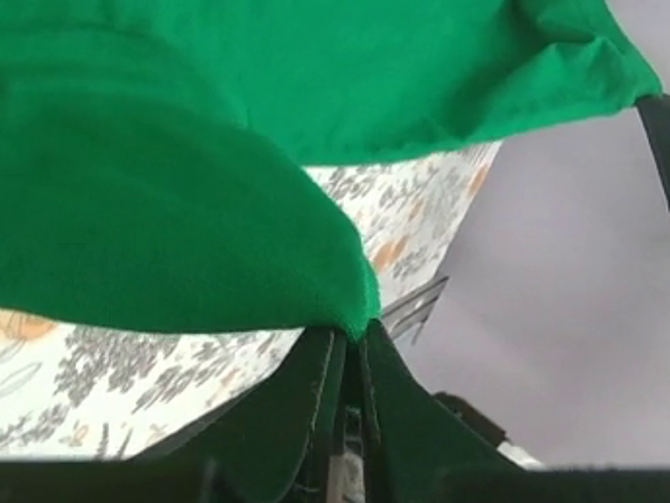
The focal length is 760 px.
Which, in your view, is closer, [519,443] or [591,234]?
[591,234]

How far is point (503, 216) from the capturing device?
2.716ft

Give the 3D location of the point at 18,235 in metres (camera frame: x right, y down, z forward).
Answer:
(-0.070, -0.003, 0.169)

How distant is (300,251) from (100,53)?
0.09 meters

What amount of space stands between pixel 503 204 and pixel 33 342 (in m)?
0.64

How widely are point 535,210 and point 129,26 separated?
2.159 feet

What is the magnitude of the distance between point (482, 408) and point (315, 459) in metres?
0.84

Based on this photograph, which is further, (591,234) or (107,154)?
(591,234)

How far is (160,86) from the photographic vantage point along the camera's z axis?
214 mm

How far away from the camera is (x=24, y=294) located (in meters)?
0.17

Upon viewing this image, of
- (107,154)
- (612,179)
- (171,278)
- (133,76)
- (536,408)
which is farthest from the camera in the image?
(536,408)

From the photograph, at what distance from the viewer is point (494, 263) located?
2.770ft

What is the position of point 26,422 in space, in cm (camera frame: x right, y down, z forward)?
(-11.3, 6.3, 28.3)

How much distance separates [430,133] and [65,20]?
268mm

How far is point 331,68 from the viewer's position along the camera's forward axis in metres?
0.34

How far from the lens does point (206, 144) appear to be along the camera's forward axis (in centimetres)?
18.5

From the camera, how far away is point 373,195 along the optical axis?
0.50m

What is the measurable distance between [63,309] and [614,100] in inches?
16.41

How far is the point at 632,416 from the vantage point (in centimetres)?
81.1

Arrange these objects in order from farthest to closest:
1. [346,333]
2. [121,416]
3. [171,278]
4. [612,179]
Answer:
[612,179], [121,416], [171,278], [346,333]

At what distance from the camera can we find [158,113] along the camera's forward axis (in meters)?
0.20

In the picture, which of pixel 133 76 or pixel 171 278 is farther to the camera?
pixel 133 76

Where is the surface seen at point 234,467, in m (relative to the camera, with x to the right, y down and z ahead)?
(-0.010, 0.021, 0.075)
